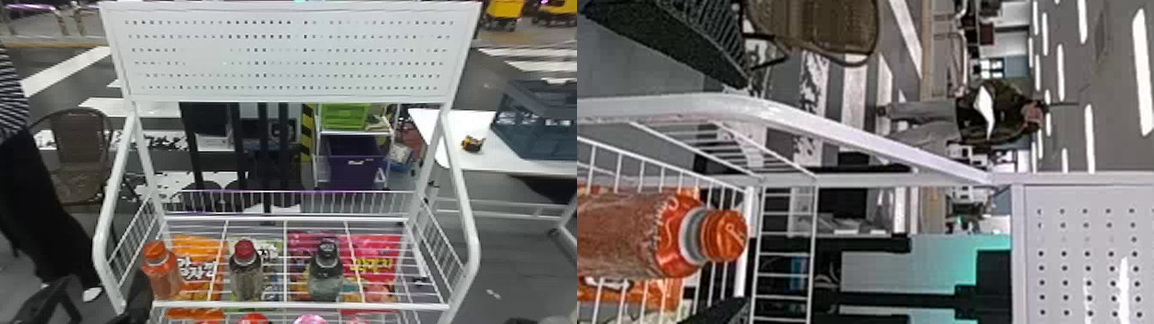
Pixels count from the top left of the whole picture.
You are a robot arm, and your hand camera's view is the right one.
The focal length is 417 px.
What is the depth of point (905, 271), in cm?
218.6
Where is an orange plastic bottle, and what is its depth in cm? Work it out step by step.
Pixel: (633, 234)
Opposite edges: (657, 192), (657, 278)
Apparent size = 278 - 192 = 86 px
Real size: about 6.2 cm
Distance = focal length * real size / apparent size = 417 * 6.2 / 86 = 30.1 cm
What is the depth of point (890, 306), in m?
1.371
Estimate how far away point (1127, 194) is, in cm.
46.1
